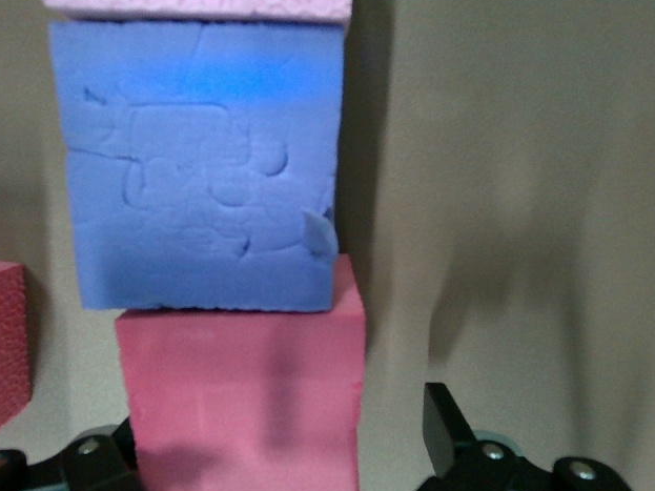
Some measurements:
### Compute the depth of the spot at (526, 321) in camera coordinates. Answer in m. Answer in JSON.
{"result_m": 0.16}

### need distance the purple block at pixel (202, 171) to the red block at pixel (244, 392)
Answer in m. Answer in JSON.
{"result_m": 0.05}

### Need depth of the red block at pixel (244, 392) from the camera. Answer in m. Answer in JSON.
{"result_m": 0.10}

